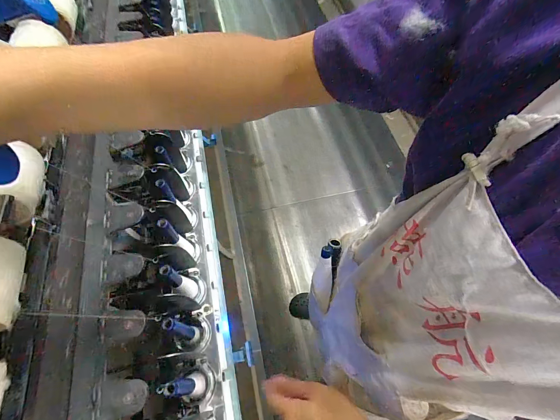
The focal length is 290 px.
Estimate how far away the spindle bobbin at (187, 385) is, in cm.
39.5
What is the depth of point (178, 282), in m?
0.429
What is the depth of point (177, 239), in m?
0.466
